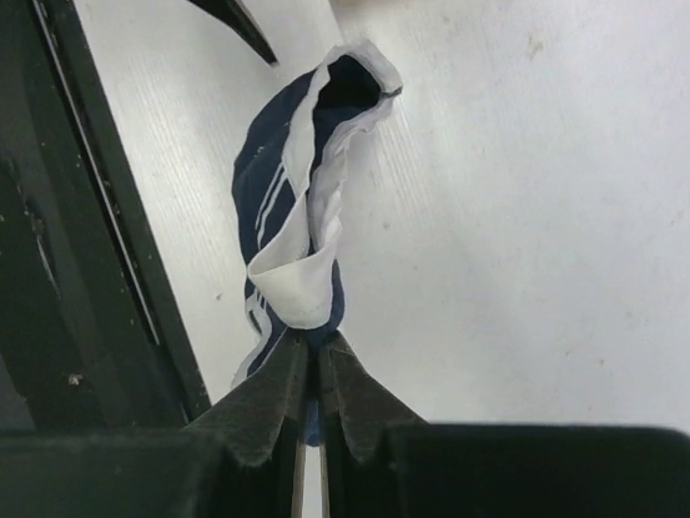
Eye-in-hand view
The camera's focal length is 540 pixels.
> Give the 3D distance separating pixel (457, 382) and pixel (651, 318). Report lengths in centimetres. Format: JSON
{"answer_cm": 17.3}
> Report the point-to-point distance between pixel (8, 267) and pixel (74, 191). Report lengths in centimetres. Format: JSON
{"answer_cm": 9.1}
> Camera distance of pixel (8, 267)? Report lengths in centimetres. Format: JSON
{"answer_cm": 46.0}
> Pixel (547, 358) to pixel (210, 109), how far? Report lengths in centimetres. Format: JSON
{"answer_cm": 35.7}
> is pixel (547, 358) closer than 100 centimeters to the camera
Format: JSON
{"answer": true}
> What distance separates pixel (210, 109) from the camera? Report lengths in centimetres. Format: JSON
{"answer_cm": 45.2}
> How far into the scene is pixel (457, 382), counting from the camera? Report lengths in centimetres. Format: JSON
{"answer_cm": 47.2}
> I want to know how far pixel (651, 318) is from the camera. Report lengths in centimetres. Format: JSON
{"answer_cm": 46.7}
